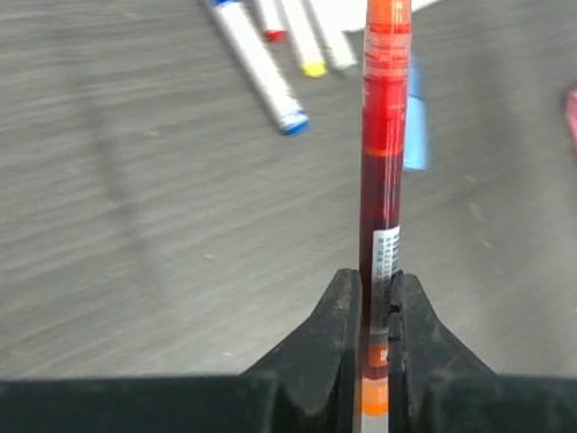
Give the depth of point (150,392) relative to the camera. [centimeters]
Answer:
3.6
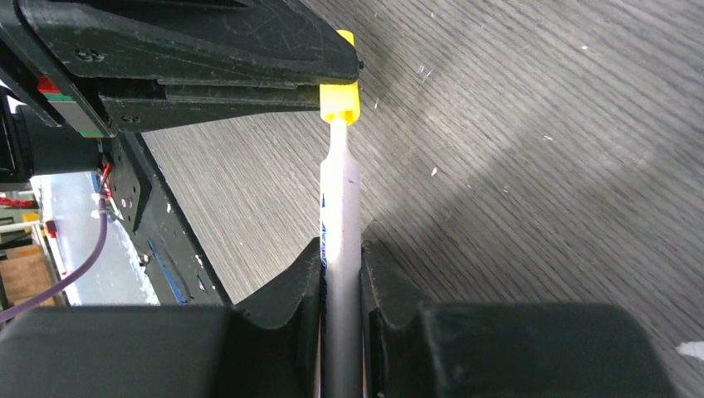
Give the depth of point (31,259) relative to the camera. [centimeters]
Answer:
331.0
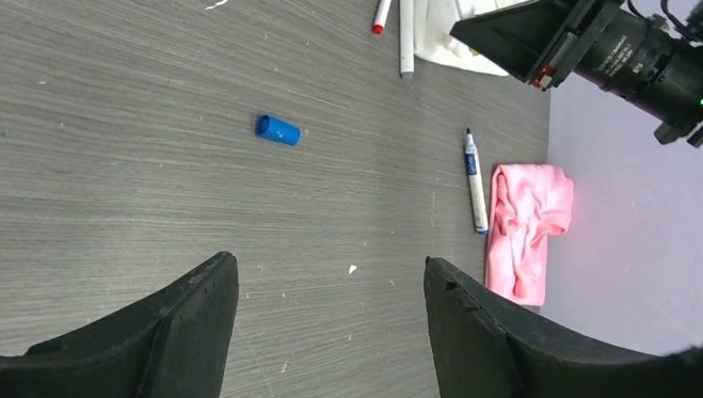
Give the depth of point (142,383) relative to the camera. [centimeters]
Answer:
7.4
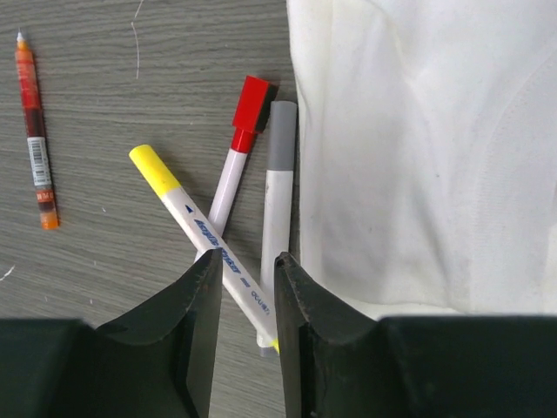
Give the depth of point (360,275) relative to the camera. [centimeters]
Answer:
14.8
